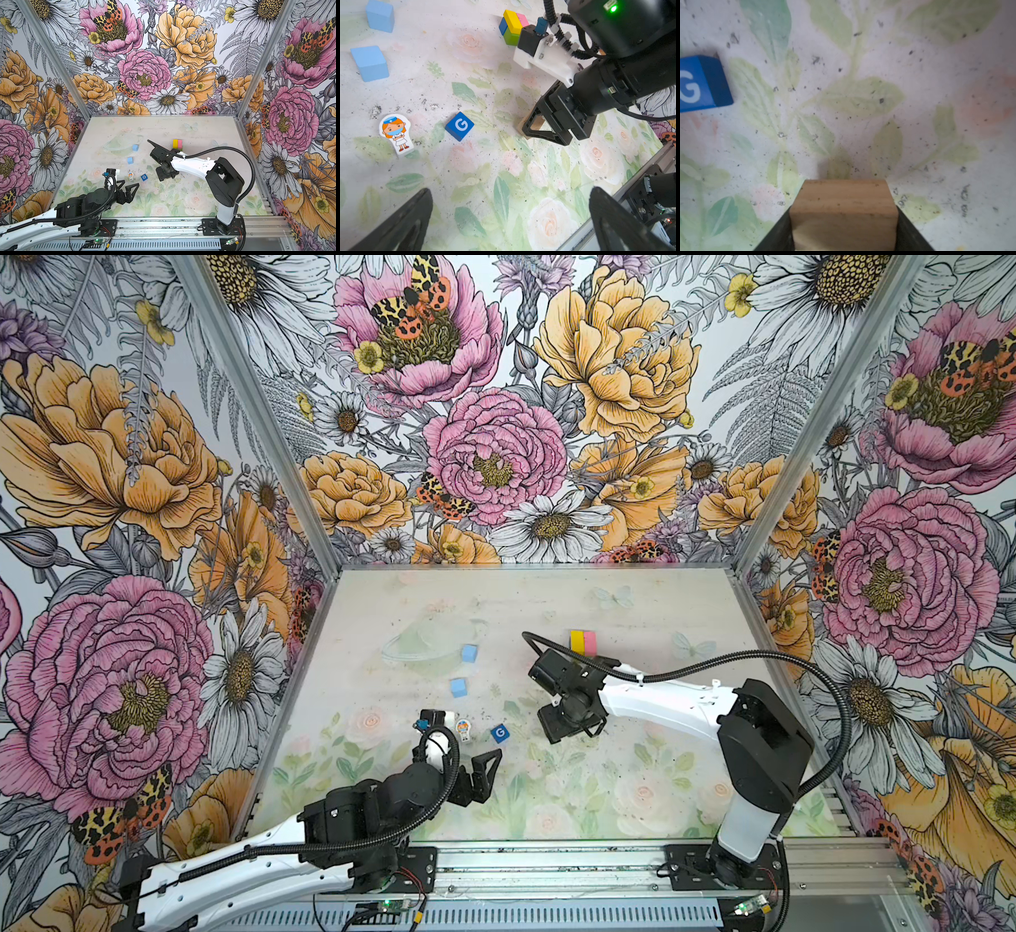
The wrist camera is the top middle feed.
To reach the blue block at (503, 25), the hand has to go left.
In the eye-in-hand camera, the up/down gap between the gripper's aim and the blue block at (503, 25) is 7 centimeters up.
